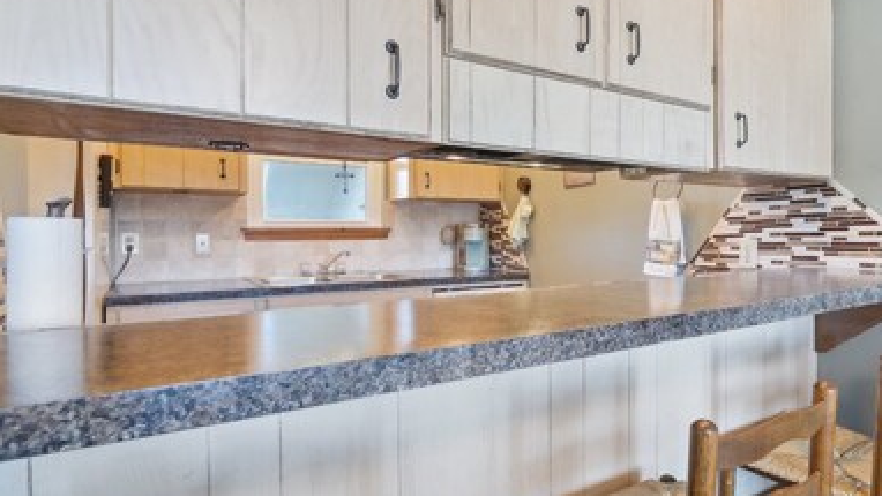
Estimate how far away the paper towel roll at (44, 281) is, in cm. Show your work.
Opposite edges: (44, 216), (44, 329)
Actual size: about 18.6 cm
Size in the image = 329 - 216 = 113 px
Focal length: about 560 px
Depth = focal length * actual size / size in the image = 560 * 18.6 / 113 = 92.2 cm
